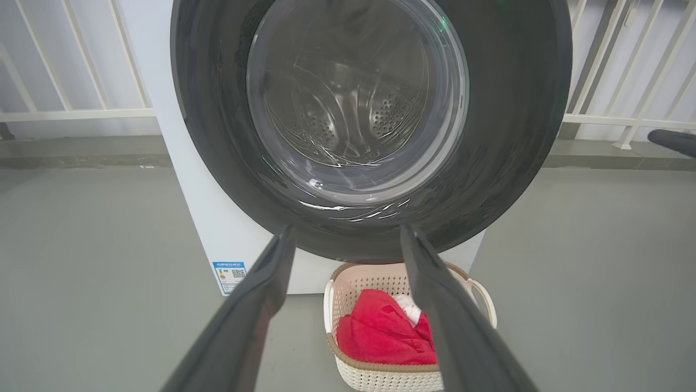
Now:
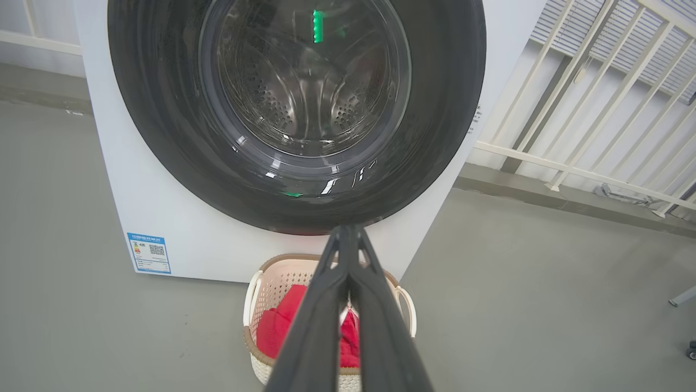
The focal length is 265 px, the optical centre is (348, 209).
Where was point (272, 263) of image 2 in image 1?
[340, 272]
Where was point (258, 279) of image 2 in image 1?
[331, 287]
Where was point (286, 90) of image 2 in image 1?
[324, 108]
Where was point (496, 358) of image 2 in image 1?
[589, 342]
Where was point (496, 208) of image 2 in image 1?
[560, 180]
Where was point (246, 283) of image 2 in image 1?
[319, 293]
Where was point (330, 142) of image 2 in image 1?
[374, 149]
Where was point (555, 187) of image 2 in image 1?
[626, 145]
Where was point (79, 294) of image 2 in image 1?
[181, 321]
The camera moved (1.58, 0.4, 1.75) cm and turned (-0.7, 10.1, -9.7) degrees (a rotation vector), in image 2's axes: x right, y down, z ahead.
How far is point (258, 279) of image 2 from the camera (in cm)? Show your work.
In image 1: (331, 287)
Lens distortion: small
Without the rotation = (331, 287) rotated by (0.7, -10.1, 9.7) degrees = (270, 278)
Disparity in x = 270 - 258 = 12 px
Pixels from centre = 270 - 348 = -78 px
Depth = (focal length × move right - pixels from centre × move ahead) / disparity = (265 × 1.58 - (-78) × 1.75) / 12 = (418.7 - (-136.5)) / 12 = 555.2 / 12 = 46.3 cm
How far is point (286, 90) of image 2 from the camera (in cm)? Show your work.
In image 1: (324, 108)
Lens distortion: small
Without the rotation = (324, 108) rotated by (0.7, -10.1, 9.7) degrees = (294, 95)
Disparity in x = 294 - 286 = 8 px, too small to triangulate
Depth by eye ≈ 41.2 cm
